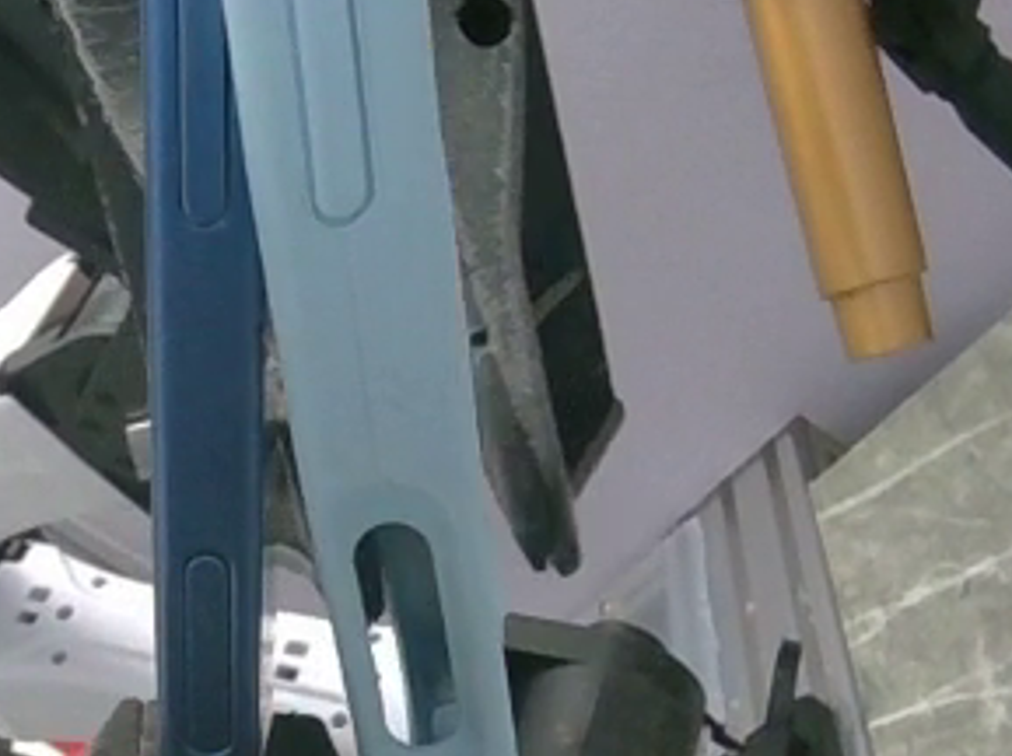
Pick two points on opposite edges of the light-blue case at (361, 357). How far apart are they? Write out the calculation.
Physical size ≈ 1.2 cm
Edge pixels: (282, 366), (467, 346)
Size in pixels = √((467 - 282)² + (366 - 346)²) = 186 px
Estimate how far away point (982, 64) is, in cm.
45.4
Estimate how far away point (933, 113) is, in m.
0.655
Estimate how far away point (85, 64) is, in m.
0.218
